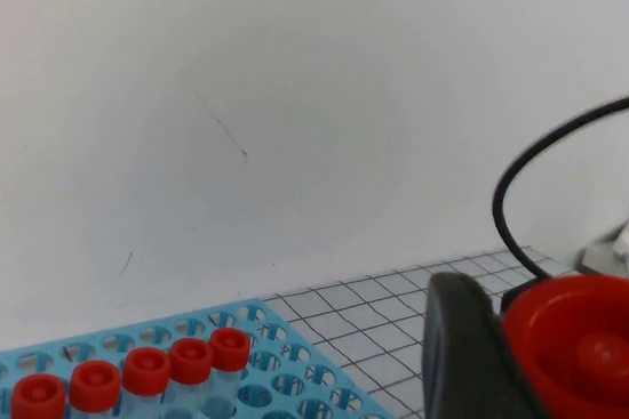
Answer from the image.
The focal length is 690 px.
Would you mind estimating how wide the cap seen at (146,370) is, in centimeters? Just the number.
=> 2.9
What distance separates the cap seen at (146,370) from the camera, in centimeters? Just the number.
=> 44.2
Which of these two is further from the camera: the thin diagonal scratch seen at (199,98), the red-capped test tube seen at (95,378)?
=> thin diagonal scratch
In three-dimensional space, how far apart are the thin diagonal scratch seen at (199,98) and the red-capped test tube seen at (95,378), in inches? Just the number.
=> 10.4
